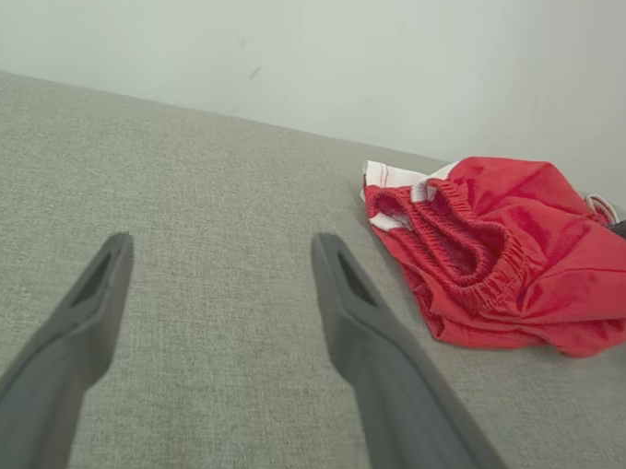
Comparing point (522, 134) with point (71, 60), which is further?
point (522, 134)

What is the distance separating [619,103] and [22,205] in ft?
2.91

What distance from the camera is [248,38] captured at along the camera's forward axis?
53.5 centimetres

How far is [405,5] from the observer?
57.7 cm

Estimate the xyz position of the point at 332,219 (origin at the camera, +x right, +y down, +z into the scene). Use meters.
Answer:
(0.011, -0.010, 0.310)

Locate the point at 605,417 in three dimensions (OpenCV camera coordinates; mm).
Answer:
(153, 97, 277)

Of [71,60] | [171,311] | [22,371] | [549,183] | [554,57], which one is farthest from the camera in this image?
[554,57]

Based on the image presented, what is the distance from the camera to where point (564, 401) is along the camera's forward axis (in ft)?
0.89

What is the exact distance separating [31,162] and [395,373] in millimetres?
245

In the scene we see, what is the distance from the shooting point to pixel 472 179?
1.040ft

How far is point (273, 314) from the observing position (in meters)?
0.22

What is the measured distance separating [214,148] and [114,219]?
0.12 metres

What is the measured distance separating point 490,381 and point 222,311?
0.471 ft

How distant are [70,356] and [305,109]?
0.59m

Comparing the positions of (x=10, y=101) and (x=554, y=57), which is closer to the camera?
(x=10, y=101)

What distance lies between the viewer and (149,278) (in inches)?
8.14

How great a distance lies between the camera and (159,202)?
0.25 metres

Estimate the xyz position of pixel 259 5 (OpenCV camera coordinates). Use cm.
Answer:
(-6.2, -27.3, 51.6)

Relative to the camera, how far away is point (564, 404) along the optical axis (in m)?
0.27

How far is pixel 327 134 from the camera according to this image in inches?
25.88

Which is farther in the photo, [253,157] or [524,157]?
[524,157]

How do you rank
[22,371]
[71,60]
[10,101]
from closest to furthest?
[22,371] → [10,101] → [71,60]

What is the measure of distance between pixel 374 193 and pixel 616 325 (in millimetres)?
150
